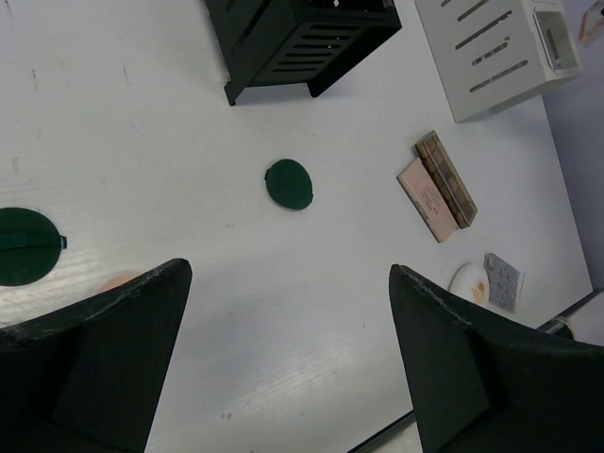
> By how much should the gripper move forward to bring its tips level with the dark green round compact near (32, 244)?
about 6.8 centimeters
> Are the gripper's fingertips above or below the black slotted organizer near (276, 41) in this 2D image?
below
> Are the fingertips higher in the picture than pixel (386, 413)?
yes
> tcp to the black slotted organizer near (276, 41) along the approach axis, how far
about 19.7 centimeters
